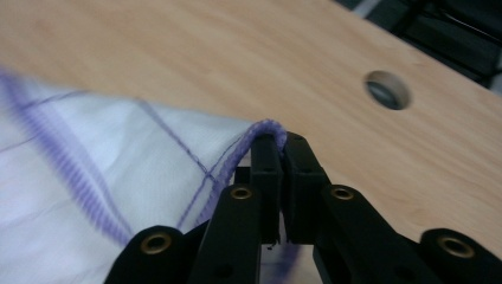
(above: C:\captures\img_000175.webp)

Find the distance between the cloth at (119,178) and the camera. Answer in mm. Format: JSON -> {"value_mm": 169}
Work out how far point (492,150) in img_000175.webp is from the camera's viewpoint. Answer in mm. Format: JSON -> {"value_mm": 238}
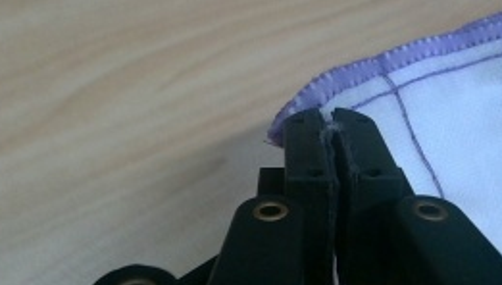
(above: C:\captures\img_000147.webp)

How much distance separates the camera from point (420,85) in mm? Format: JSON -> {"value_mm": 106}
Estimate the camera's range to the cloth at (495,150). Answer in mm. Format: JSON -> {"value_mm": 113}
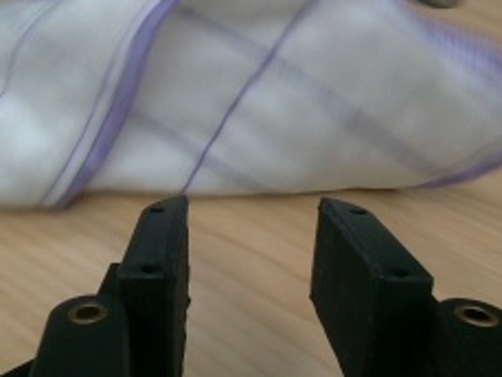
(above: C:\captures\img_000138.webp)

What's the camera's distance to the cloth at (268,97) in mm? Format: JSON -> {"value_mm": 192}
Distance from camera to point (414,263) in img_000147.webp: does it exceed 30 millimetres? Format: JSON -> {"value": true}
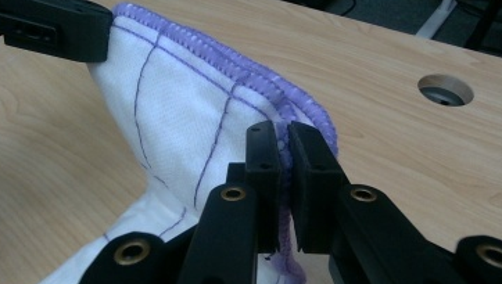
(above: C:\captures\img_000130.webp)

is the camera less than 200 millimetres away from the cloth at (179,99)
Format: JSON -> {"value": true}
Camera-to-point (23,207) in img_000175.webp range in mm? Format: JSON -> {"value_mm": 152}
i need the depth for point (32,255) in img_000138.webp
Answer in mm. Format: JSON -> {"value_mm": 175}
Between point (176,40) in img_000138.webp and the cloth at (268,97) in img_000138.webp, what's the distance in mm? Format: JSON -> {"value_mm": 42}
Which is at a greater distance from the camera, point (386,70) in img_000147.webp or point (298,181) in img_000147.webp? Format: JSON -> {"value": "point (386,70) in img_000147.webp"}
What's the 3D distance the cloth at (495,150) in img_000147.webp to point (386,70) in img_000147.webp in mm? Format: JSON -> {"value_mm": 42}
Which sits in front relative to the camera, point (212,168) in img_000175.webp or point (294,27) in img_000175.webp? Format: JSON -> {"value": "point (212,168) in img_000175.webp"}
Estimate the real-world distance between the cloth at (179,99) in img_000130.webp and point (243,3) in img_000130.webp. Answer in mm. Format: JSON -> {"value_mm": 387}
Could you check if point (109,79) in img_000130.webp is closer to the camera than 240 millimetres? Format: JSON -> {"value": true}
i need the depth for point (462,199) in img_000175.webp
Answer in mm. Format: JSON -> {"value_mm": 207}
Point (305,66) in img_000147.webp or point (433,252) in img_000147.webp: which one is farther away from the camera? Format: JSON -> {"value": "point (305,66) in img_000147.webp"}
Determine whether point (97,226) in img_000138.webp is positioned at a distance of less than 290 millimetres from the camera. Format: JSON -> {"value": true}
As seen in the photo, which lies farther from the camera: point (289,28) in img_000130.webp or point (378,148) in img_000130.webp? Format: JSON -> {"value": "point (289,28) in img_000130.webp"}
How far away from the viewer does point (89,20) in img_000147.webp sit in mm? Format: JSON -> {"value_mm": 217}
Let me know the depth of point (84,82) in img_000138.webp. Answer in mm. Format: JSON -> {"value_mm": 179}
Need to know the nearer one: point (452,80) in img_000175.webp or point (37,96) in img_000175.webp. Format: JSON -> {"value": "point (37,96) in img_000175.webp"}
